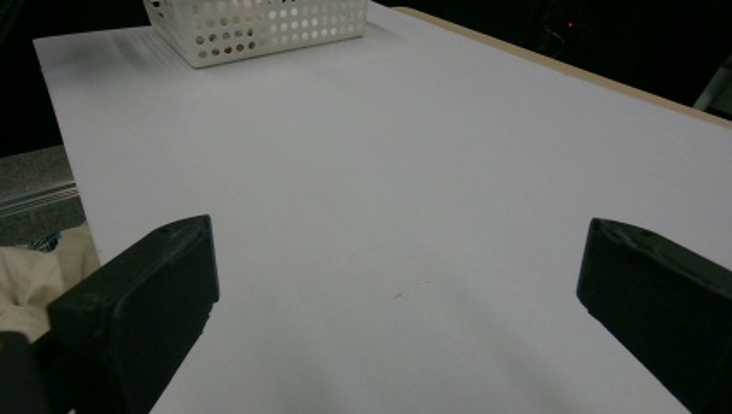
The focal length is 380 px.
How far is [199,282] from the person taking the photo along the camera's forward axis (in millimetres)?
79

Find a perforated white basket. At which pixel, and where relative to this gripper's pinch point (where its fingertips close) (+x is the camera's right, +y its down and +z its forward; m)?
(259, 26), offset (-0.125, -0.211, 0.303)

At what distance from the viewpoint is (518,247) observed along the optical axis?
0.758ft

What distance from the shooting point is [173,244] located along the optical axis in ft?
0.241

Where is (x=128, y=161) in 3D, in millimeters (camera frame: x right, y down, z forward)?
(-176, -35, 278)

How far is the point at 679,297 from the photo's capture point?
2.64 inches

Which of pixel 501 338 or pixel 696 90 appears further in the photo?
pixel 696 90

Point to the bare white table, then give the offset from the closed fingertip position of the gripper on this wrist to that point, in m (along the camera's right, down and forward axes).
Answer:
[415,173], offset (0.030, -0.035, 0.172)

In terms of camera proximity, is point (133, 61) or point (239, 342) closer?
point (239, 342)

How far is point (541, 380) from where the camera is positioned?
6.64 inches

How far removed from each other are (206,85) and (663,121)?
1.515 ft

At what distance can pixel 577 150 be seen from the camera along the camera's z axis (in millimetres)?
320

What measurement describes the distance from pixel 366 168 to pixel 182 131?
0.527ft

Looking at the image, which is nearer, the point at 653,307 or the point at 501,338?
the point at 653,307

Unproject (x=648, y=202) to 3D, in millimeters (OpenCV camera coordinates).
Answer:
(207, -4, 271)

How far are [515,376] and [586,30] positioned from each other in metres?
1.449

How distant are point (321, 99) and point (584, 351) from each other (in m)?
0.298

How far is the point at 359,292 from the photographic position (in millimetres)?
200

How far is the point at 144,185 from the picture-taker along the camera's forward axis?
0.849ft
